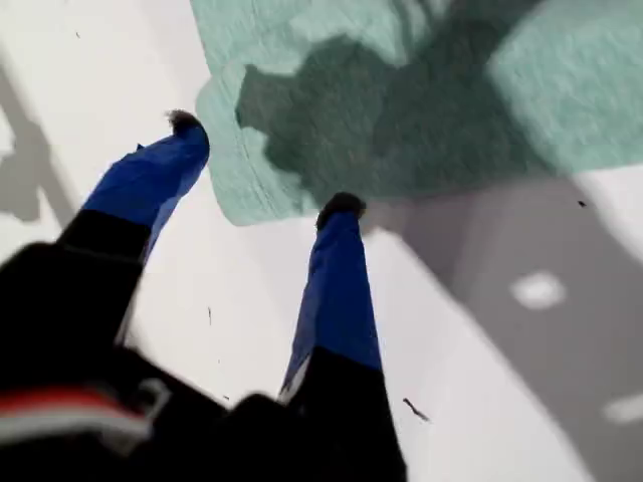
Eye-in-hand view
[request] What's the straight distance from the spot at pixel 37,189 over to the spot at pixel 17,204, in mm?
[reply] 45 millimetres or so.
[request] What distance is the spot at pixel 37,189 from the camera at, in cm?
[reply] Close to 32.8 centimetres.
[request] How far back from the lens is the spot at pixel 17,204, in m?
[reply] The depth is 0.358 metres.
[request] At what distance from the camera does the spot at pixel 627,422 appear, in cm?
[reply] About 15.1 centimetres from the camera.
